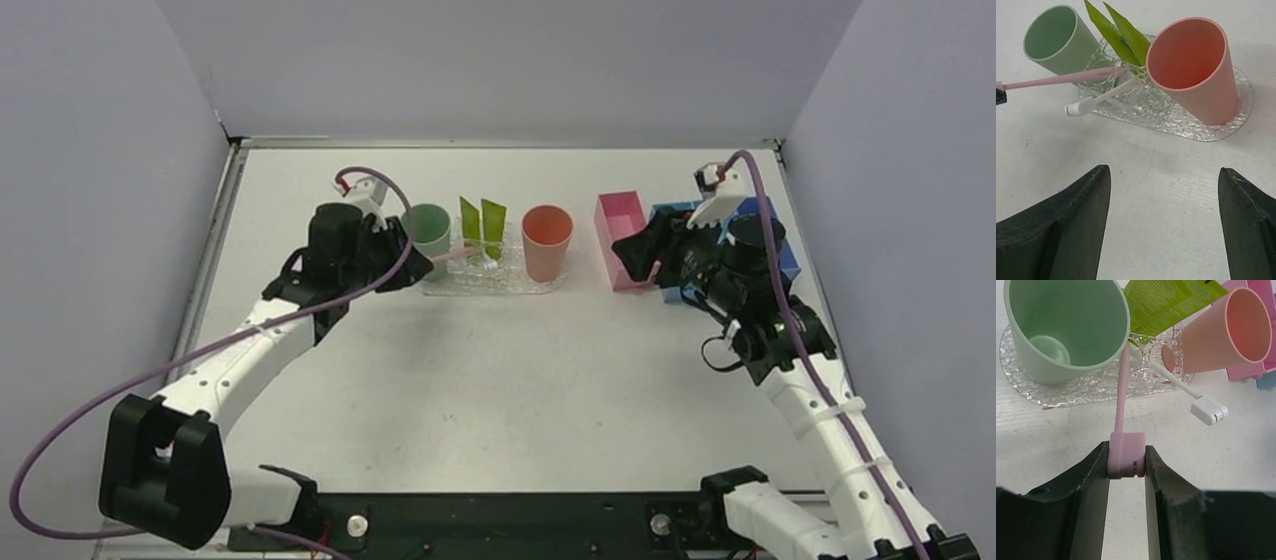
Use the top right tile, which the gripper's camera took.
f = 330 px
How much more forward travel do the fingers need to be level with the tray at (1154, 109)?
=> Looks like 0.255 m.
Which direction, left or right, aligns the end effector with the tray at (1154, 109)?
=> Left, that's it.
